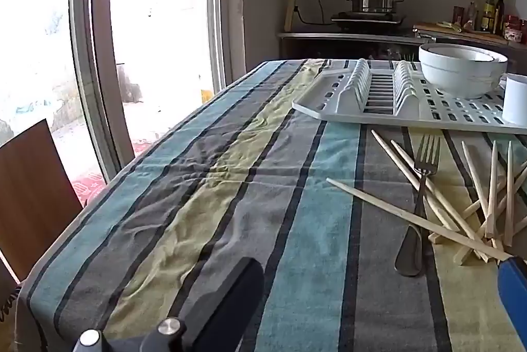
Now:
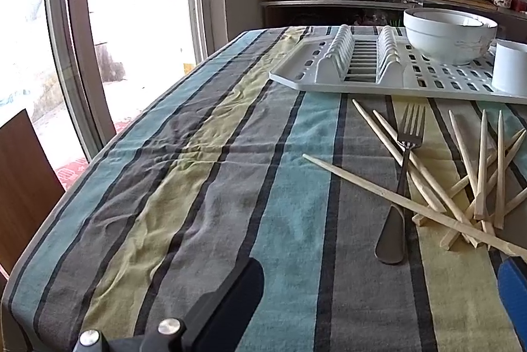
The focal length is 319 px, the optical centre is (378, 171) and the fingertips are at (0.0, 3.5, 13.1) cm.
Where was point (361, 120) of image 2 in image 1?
[379, 149]
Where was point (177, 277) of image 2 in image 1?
[208, 282]
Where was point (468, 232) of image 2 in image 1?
[479, 248]
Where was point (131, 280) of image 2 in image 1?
[161, 283]
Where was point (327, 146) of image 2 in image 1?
[349, 172]
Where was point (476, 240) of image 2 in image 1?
[486, 255]
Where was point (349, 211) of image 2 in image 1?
[370, 229]
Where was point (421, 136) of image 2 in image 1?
[437, 164]
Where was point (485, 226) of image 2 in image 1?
[495, 244]
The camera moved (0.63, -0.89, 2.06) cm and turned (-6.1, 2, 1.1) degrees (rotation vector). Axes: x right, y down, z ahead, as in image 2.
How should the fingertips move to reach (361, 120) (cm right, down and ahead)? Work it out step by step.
Match in image 1: (379, 149)
Lens distortion: small
Corrected for the turn = (379, 149) rotated by (6.1, -2, -1.1) degrees = (367, 115)
Disparity in x = 367 - 361 = 6 px, too small to triangulate
Depth by eye ≈ 31.9 cm
Right of the camera = (x - centre x) × depth / focal length = (361 - 378) × 31.9 / 319 = -1.7 cm
Down from the camera = (y - centre y) × depth / focal length = (120 - 171) × 31.9 / 319 = -5.1 cm
Offset = (right, down, depth) - fingertips = (-1.7, -5.1, 31.9) - (0.0, 3.5, 13.1) = (-1.7, -8.6, 18.8) cm
Between the fingers? no
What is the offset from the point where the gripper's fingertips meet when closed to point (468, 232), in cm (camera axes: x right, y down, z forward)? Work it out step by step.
Match in image 1: (479, 248)
Lens distortion: too large to triangulate
Depth by eye ≈ 19.0 cm
Right of the camera ≈ 5.5 cm
Down from the camera ≈ 3.8 cm
Offset = (right, down, depth) - fingertips = (5.5, 3.8, 19.0) - (0.0, 3.5, 13.1) = (5.5, 0.3, 5.9) cm
Between the fingers? no
